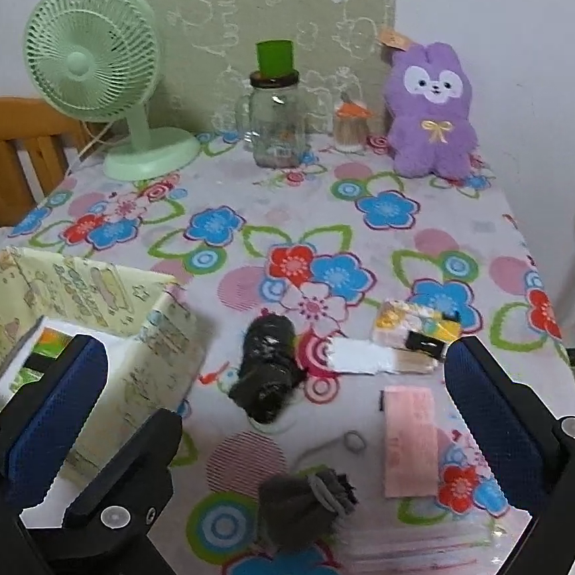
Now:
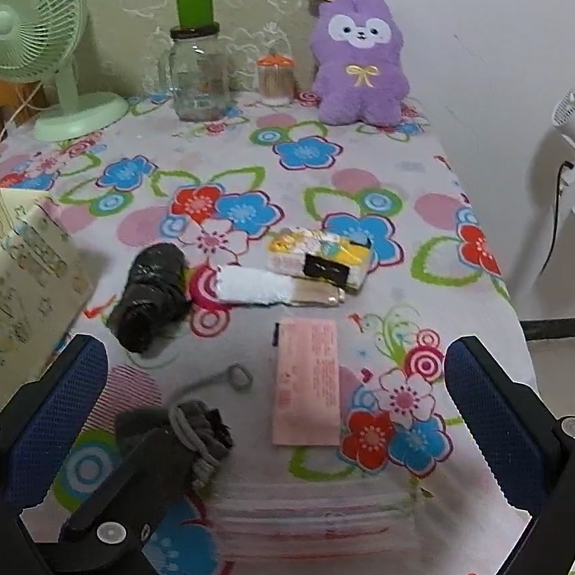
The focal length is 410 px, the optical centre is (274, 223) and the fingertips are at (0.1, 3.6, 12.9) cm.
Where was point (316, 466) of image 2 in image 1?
[419, 513]
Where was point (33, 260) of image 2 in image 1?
[165, 345]
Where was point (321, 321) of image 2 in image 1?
[419, 388]
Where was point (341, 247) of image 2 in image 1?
[437, 323]
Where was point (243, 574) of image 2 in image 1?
out of view
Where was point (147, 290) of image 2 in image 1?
[277, 371]
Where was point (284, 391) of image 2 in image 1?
[394, 453]
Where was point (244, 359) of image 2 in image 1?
[356, 425]
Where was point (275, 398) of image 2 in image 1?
[386, 458]
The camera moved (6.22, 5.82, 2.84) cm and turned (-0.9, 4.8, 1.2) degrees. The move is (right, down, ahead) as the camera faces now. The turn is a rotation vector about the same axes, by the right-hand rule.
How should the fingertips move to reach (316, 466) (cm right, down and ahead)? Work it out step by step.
Same point in image 1: (419, 513)
Lens distortion: too large to triangulate
Estimated depth ≈ 20.0 cm
Right of the camera ≈ 2.3 cm
Down from the camera ≈ 13.7 cm
From the fingertips = (right, down, depth) - fingertips = (2.3, 13.7, 20.0) - (0.1, 3.6, 12.9) = (2.2, 10.1, 7.1) cm
If I closed now, would that point be between the fingertips? no
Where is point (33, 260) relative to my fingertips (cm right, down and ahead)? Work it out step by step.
Same point in image 1: (165, 345)
Lens distortion: too large to triangulate
Estimated depth ≈ 23.7 cm
Right of the camera ≈ -16.0 cm
Down from the camera ≈ 2.5 cm
From the fingertips = (right, down, depth) - fingertips = (-16.0, 2.5, 23.7) - (0.1, 3.6, 12.9) = (-16.1, -1.1, 10.8) cm
If I closed now, would that point be between the fingertips? no
